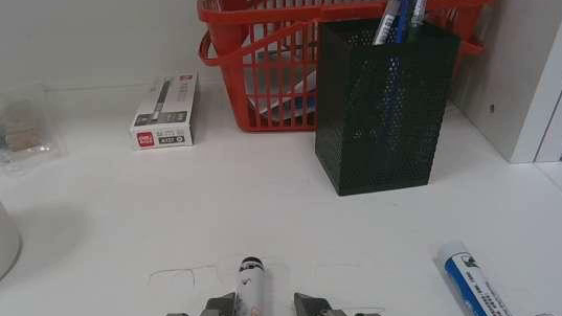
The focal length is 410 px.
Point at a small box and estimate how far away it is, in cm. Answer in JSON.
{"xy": [165, 112], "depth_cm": 40.6}
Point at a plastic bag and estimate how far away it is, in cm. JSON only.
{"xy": [16, 133], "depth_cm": 41.4}
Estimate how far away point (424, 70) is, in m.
0.26
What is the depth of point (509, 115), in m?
0.33
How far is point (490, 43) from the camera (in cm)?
35.1
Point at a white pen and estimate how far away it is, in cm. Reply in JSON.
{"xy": [251, 289], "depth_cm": 22.5}
